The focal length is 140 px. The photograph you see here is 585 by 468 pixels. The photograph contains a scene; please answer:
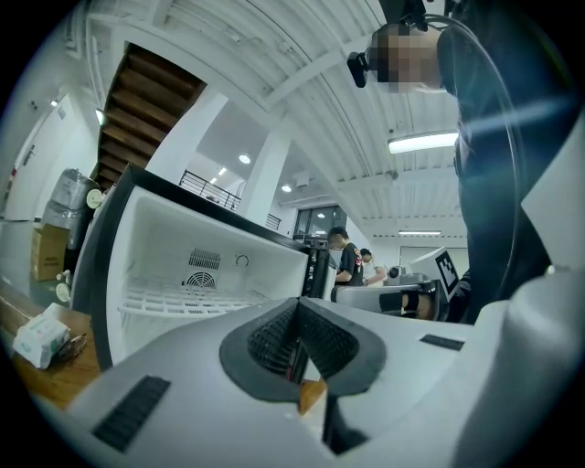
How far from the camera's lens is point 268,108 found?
1224 mm

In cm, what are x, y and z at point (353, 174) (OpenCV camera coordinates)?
(107.3, -106.8, 229.2)

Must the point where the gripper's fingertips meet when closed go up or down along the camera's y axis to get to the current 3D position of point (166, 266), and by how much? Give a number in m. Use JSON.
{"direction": "down", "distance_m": 0.030}

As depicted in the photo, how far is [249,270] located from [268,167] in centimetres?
114.5

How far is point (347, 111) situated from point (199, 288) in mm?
2041

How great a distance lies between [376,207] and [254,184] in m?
3.030

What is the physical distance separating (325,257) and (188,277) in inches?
14.89

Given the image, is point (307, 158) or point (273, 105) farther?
point (307, 158)

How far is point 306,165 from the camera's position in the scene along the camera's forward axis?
79.55 inches

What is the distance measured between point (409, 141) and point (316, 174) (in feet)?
4.620

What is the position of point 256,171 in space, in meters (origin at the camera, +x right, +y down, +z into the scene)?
(-0.382, -0.622, 1.306)

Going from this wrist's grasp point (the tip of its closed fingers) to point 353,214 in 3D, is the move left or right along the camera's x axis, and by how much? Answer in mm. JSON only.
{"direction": "right", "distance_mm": 1445}

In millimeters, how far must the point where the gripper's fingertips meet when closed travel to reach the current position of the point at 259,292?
377

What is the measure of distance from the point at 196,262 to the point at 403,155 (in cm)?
256.5

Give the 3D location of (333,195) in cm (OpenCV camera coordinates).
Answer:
(78.4, -75.8, 267.2)

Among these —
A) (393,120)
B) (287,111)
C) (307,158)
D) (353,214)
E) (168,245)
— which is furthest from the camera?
(353,214)

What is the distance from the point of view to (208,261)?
0.354 meters

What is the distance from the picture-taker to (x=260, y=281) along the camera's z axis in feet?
1.440

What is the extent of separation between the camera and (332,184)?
2.338m

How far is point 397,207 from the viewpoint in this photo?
2.830 meters

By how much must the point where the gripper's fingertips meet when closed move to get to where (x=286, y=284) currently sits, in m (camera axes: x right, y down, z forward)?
(-0.030, 0.100, 0.281)

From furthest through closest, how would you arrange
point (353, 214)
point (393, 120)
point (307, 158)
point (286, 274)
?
point (353, 214)
point (307, 158)
point (393, 120)
point (286, 274)

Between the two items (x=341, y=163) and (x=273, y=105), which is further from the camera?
(x=341, y=163)

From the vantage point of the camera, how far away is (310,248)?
0.385m

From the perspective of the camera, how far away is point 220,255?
38.3 centimetres

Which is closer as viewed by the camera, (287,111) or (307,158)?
(287,111)

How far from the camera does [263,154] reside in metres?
1.362
